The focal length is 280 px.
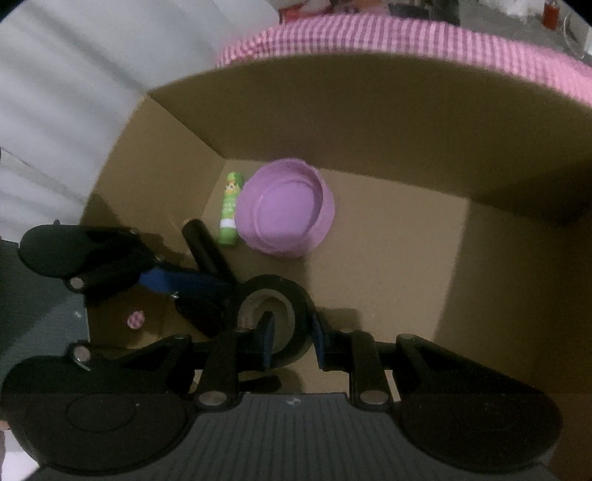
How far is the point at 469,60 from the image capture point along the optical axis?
0.155 meters

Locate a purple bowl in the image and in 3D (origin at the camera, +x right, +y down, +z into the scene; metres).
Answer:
[285, 212], at (-0.008, -0.027, 0.195)

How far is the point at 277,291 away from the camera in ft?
0.493

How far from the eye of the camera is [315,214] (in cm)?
18.7

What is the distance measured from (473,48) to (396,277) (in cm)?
21.0

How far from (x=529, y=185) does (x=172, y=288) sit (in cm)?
22.3

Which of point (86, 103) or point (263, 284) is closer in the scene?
point (263, 284)

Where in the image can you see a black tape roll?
[275,315]

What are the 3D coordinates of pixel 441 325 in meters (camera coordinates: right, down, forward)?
(0.086, 0.044, 0.144)

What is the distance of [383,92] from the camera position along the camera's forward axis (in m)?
0.099

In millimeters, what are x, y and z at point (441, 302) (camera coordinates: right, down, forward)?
(86, 30, 148)

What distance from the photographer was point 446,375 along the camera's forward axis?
0.197 feet

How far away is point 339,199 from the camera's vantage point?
0.187m

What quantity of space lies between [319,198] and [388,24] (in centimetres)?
19.5

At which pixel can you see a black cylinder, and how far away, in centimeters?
[205, 245], 21.7 centimeters

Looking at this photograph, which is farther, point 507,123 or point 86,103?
point 86,103

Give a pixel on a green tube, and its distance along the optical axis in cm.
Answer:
(229,205), 21.6 cm

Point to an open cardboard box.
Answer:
(370,122)

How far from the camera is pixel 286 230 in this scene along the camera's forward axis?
0.191 m

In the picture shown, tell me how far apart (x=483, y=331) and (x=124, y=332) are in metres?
0.271

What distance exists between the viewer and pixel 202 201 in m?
0.245

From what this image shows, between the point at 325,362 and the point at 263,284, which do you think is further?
the point at 263,284

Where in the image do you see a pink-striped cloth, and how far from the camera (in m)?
(407, 33), 0.177 m
